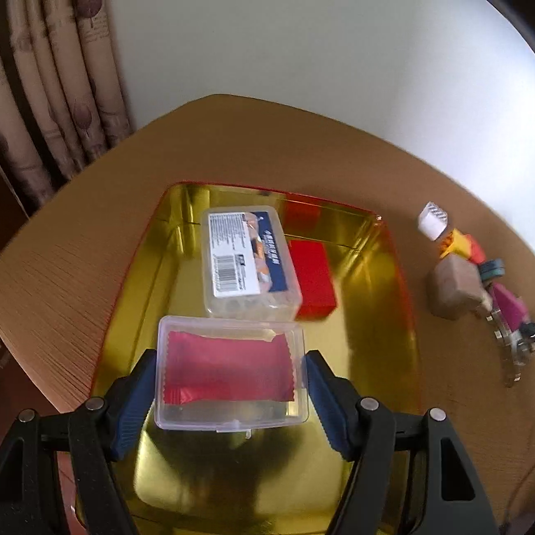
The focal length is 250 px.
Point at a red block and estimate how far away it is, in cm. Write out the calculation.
Location: (312, 280)
Edges: (308, 240), (317, 320)
Apparent size = √((317 − 308)² + (320 − 240)²) = 81 px
True size ≈ 6.4 cm
Distance = focal length × true size ÷ apparent size = 250 × 6.4 ÷ 81 = 19.8 cm
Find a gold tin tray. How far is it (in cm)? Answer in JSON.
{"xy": [380, 329], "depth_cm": 16.5}
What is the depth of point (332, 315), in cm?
19.2
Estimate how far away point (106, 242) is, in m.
0.225
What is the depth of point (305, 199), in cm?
18.7
